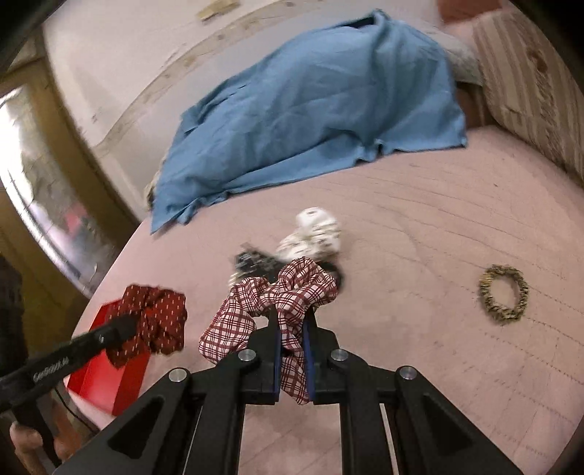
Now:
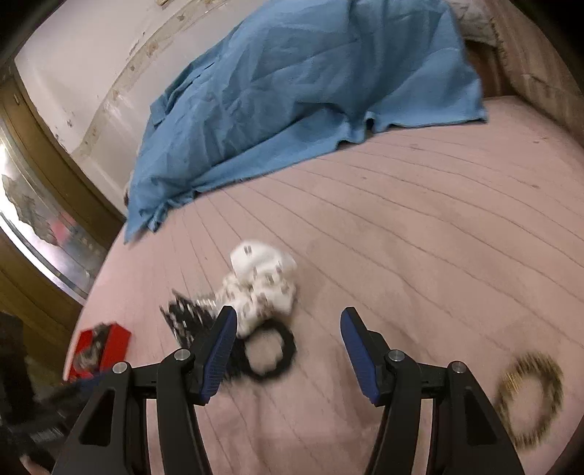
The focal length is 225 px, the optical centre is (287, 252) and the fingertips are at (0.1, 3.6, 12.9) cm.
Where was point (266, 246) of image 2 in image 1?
[323, 213]
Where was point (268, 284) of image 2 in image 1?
[326, 234]
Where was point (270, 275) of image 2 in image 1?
[328, 228]
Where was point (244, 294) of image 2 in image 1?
[305, 242]
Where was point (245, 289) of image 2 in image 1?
[305, 240]
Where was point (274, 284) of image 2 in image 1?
[330, 234]
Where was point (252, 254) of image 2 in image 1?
[313, 215]
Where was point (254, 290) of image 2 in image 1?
[315, 238]
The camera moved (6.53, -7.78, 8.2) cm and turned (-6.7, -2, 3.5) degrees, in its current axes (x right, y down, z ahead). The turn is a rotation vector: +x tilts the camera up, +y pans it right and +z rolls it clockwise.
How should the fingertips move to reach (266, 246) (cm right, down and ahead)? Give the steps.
Same point in image 1: (323, 213)
Lens distortion: small
With the camera's turn undone = (323, 213) rotated by (6.7, 2, -3.5) degrees = (329, 182)
Disparity in y = 182 - 246 = -64 px
Pixels from centre = 182 - 252 = -70 px
Depth = (focal length * move down - pixels from centre * move ahead) / disparity = (225 * (-7.78) - (-70) * 8.2) / (-64) = (-1750.5 - (-574)) / (-64) = -1176.5 / (-64) = 18.4 cm
Right of the camera = (x - centre x) * depth / focal length = (266 - 287) * 18.4 / 225 = -1.7 cm
Down from the camera = (y - centre y) * depth / focal length = (246 - 252) * 18.4 / 225 = -0.5 cm
Offset = (right, down, depth) - fingertips = (-1.7, -0.5, 18.4) - (0.1, 3.6, 12.9) = (-1.8, -4.1, 5.5) cm
If I closed now, would that point be between the fingertips? no
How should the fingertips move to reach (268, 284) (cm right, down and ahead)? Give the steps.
Same point in image 1: (326, 234)
Lens distortion: small
With the camera's turn undone = (326, 234) rotated by (6.7, 2, -3.5) degrees = (333, 204)
Disparity in y = 204 - 284 = -80 px
Pixels from centre = 204 - 252 = -48 px
Depth = (focal length * move down - pixels from centre * move ahead) / disparity = (225 * (-7.78) - (-48) * 8.2) / (-80) = (-1750.5 - (-393.6)) / (-80) = -1356.9 / (-80) = 17.0 cm
Right of the camera = (x - centre x) * depth / focal length = (268 - 287) * 17.0 / 225 = -1.4 cm
Down from the camera = (y - centre y) * depth / focal length = (284 - 252) * 17.0 / 225 = 2.4 cm
Offset = (right, down, depth) - fingertips = (-1.4, 2.4, 17.0) - (0.1, 3.6, 12.9) = (-1.5, -1.2, 4.1) cm
If I closed now, would that point be between the fingertips? no
